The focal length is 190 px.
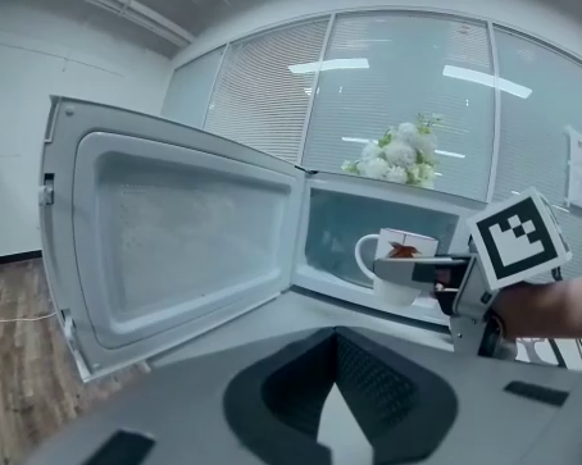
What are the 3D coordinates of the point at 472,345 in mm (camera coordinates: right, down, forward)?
(165, 110, 116)

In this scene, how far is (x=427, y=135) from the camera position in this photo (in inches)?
10.50

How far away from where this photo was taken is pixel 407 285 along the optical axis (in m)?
0.17

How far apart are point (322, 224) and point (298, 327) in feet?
0.73

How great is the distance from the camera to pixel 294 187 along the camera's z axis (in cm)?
33.6

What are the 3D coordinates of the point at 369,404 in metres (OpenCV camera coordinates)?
(0.032, 0.078, 0.065)

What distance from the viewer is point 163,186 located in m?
0.18

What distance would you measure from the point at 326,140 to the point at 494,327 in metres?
1.15

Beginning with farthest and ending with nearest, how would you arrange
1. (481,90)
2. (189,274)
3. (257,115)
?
(257,115), (481,90), (189,274)

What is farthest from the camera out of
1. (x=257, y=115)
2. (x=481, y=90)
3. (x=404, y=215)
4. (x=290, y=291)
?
(x=257, y=115)

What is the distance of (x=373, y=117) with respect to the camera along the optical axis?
0.91 meters

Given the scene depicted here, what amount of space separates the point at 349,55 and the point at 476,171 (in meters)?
1.04

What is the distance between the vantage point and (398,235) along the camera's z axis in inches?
7.98

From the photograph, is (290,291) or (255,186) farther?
(290,291)

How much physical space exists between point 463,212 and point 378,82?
1068 millimetres

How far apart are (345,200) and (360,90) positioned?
98.2cm

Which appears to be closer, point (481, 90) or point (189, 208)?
point (189, 208)

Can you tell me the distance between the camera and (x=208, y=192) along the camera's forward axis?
220 millimetres

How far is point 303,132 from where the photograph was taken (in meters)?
1.14

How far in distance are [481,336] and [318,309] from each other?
27.2 cm

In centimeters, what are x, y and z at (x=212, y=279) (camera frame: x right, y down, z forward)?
(-10.5, 6.2, 25.2)

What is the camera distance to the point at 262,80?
1.28m

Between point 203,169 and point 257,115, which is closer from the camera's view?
point 203,169
